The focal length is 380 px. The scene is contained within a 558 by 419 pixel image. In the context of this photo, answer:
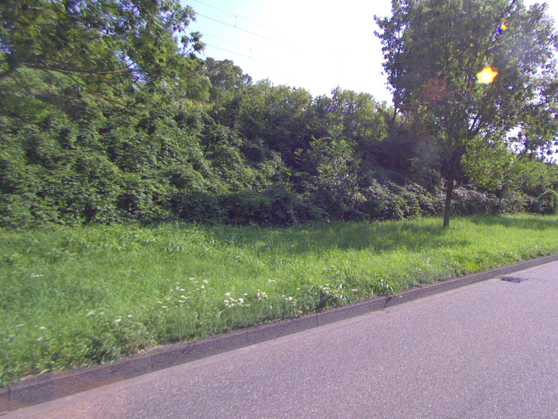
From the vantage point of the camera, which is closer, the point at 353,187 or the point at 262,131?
the point at 353,187

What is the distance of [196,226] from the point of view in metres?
10.0

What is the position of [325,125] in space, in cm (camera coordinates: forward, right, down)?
(1715, 208, -366)

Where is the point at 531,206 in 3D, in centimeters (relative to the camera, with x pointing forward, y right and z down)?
(2649, 1832, -21)

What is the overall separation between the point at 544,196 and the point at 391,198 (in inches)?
701

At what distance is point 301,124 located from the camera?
17815mm

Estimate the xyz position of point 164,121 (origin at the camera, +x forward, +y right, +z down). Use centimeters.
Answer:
(1524, -442, -327)

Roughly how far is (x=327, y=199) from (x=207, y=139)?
5.48 meters

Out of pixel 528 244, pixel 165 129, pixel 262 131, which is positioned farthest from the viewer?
pixel 262 131

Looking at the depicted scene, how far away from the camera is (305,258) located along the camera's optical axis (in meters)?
7.30

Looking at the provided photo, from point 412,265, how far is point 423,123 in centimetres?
877

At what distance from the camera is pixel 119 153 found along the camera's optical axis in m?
12.3

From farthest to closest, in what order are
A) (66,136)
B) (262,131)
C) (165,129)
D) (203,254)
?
(262,131) > (165,129) > (66,136) > (203,254)

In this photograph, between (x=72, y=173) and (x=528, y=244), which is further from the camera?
(x=72, y=173)

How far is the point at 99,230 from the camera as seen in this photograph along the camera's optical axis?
8.50 meters

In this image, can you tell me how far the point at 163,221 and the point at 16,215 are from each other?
296 cm

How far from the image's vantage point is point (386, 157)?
22.7m

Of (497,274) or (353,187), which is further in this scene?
(353,187)

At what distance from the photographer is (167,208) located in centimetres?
1074

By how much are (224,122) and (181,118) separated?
2.02 meters

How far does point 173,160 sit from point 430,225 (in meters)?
9.82

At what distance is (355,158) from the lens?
59.2ft

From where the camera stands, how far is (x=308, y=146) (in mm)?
17512
